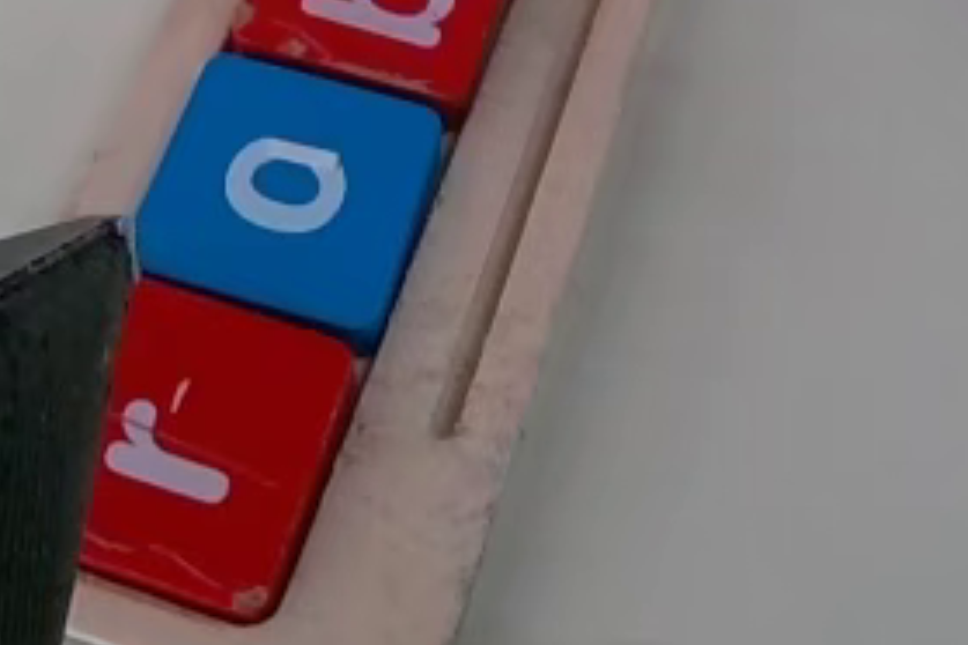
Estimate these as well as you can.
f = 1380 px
If you counted objects on each side of the photo's vertical midline, which side's count, left or right, would include the blue block at (286, 206)? Answer in JSON.
=> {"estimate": "left"}
After flipping this image so top swaps with bottom, is the blue block at (286, 206) on the right or left? Answer in JSON.
=> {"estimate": "left"}
